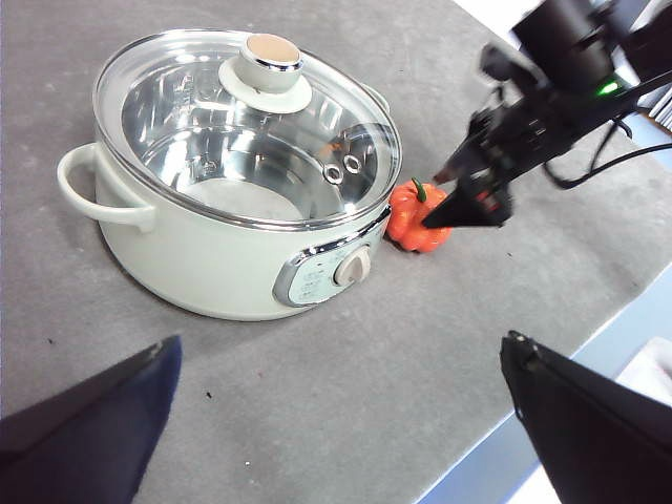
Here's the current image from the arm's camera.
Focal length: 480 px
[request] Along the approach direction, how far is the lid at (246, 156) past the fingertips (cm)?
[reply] 38.3 cm
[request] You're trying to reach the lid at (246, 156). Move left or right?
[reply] left
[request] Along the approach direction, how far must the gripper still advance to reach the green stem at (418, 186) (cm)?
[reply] 38.1 cm
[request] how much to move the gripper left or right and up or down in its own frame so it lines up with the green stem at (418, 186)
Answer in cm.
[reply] 7.9 cm right, 3.9 cm down
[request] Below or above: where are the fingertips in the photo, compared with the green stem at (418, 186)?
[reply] below
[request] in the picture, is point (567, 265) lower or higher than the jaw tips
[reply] higher
